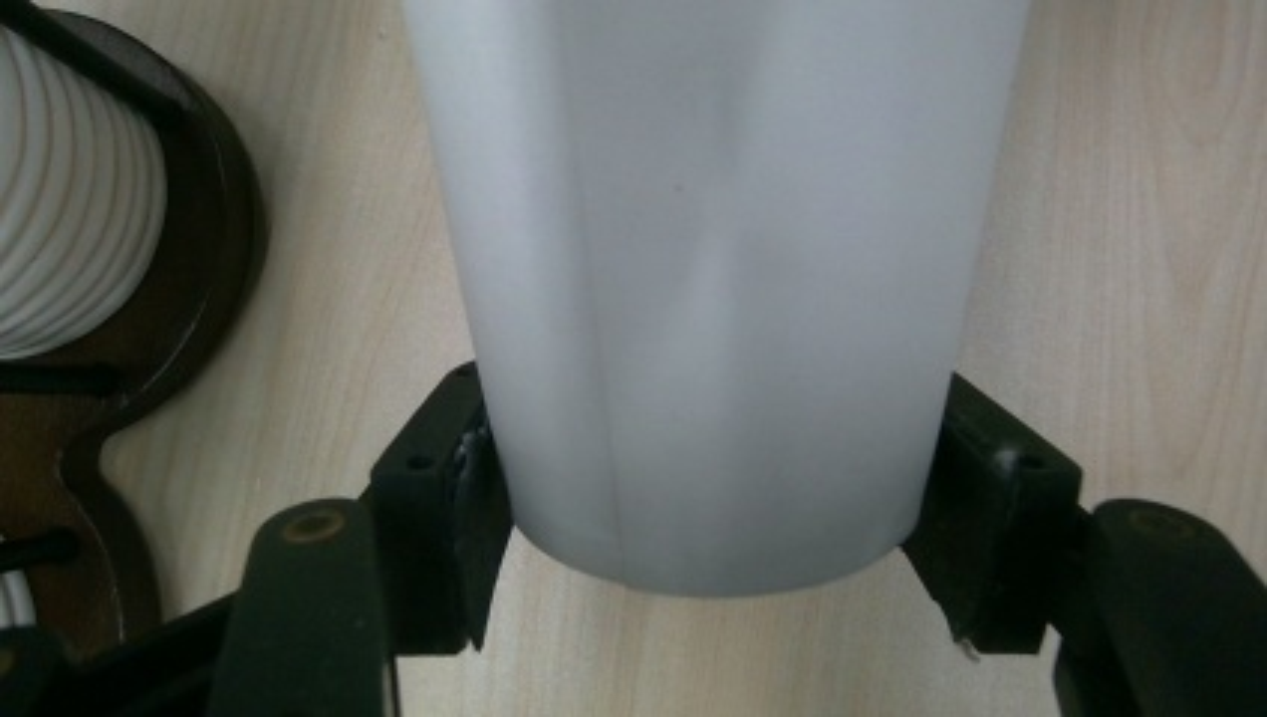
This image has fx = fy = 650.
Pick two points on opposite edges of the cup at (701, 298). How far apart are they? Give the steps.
Real size ≈ 5.0 cm
Edges: (464, 298), (966, 298)
Size in pixels = 966 − 464 = 502 px
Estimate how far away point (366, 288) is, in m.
0.160
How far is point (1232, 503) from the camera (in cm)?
14.9
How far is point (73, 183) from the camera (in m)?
0.127
